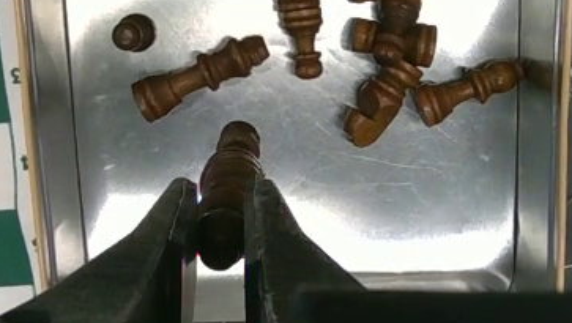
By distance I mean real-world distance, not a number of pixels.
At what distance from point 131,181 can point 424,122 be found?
4.81 inches

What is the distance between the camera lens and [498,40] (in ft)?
0.89

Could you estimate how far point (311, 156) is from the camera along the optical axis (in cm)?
28.4

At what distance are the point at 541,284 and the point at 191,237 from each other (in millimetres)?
179

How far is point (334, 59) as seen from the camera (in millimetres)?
274

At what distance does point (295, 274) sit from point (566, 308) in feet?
0.19

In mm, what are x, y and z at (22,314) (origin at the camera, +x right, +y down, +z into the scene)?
(-29, 17, 76)

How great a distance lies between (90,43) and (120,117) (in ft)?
0.11

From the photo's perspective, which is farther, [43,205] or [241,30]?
[241,30]

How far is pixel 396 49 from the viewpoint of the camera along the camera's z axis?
0.25 m

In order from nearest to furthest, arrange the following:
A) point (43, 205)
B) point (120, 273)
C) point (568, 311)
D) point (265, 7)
point (568, 311) → point (120, 273) → point (43, 205) → point (265, 7)

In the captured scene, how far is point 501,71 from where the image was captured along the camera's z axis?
0.862 feet

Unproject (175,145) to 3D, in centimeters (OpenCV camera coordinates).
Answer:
(-4.6, -0.7, 28.2)

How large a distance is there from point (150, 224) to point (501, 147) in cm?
20.2

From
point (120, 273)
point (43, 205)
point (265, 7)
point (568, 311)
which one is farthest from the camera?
point (265, 7)

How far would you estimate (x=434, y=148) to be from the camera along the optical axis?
282 mm

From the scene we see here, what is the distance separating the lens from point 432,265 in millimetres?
295

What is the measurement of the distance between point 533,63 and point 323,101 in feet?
0.27

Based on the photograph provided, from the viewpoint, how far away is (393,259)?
0.966 ft

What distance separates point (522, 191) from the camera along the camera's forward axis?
28.3 centimetres

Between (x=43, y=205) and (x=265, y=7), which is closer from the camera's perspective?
(x=43, y=205)

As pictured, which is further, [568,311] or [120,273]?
[120,273]

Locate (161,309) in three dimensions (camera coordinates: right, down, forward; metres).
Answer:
(-0.016, 0.019, 0.090)
